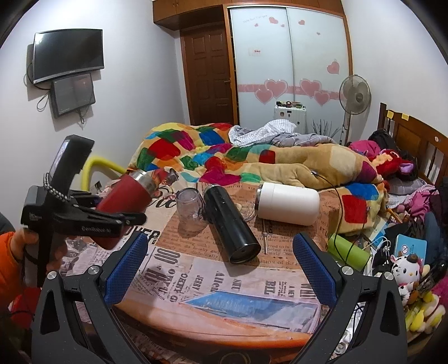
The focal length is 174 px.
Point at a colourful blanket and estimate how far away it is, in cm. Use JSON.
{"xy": [224, 157], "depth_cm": 89.0}
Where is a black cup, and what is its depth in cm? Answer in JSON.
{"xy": [231, 224], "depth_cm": 32.6}
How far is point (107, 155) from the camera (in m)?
1.378
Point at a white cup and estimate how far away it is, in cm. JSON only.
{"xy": [288, 203], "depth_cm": 33.8}
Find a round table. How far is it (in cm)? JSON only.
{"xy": [224, 330], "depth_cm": 20.7}
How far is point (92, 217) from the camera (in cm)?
14.7
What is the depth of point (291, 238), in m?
0.343
